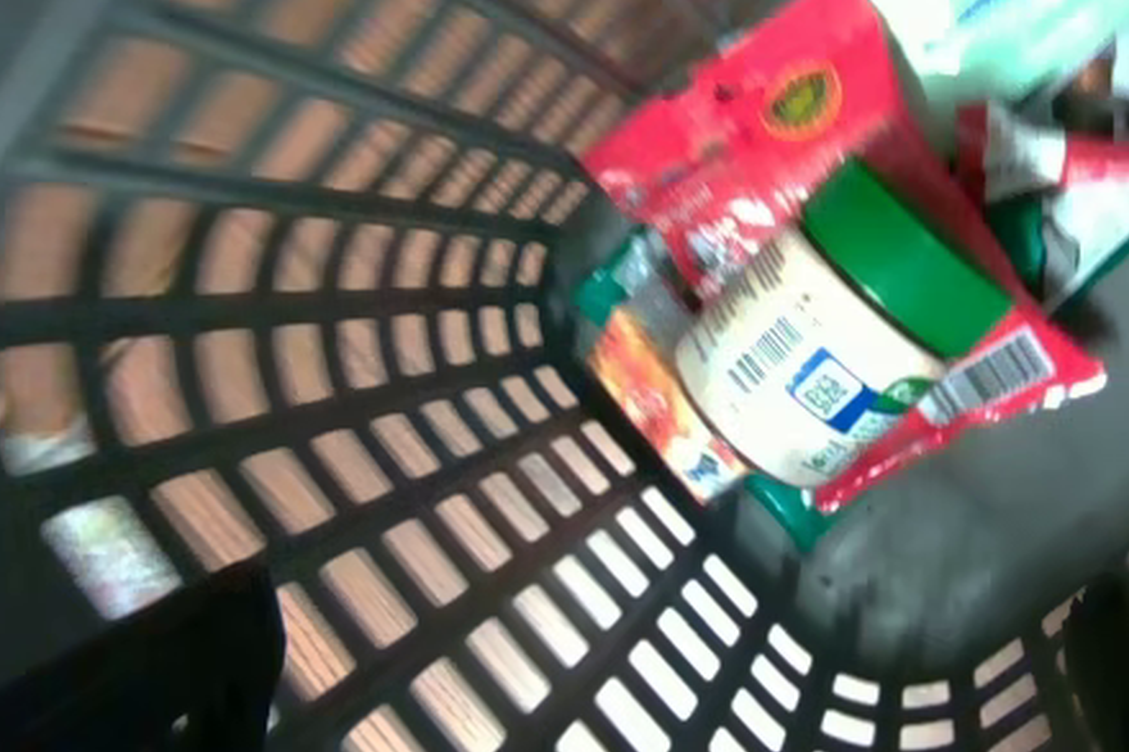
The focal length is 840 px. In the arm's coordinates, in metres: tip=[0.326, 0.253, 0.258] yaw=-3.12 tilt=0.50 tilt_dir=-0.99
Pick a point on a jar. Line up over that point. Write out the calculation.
Jar: pixel (812, 352)
Going straight down, the gripper lands at: (808, 421)
Error right in the picture ≈ 0.001 m
Error up in the picture ≈ 0.019 m
Picture right, in the arm's axes = (cos(yaw), sin(yaw)) = (cos(-3.12), sin(-3.12)) = (-1.000, -0.022)
Picture up, in the arm's axes = (-sin(yaw), cos(yaw)) = (0.022, -1.000)
Move = error right × picture right + error up × picture up = 0.001 × (-1.000, -0.022) + 0.019 × (0.022, -1.000) = (-0.001, -0.019) m
Goal = tip + move = (0.326, 0.253) + (-0.001, -0.019) = (0.325, 0.234) m
Distance to move = √((-0.001)² + (-0.019)²) = 0.019 m
Lined up before the move (within 0.02 m)? 0.019 < 0.02, so yes
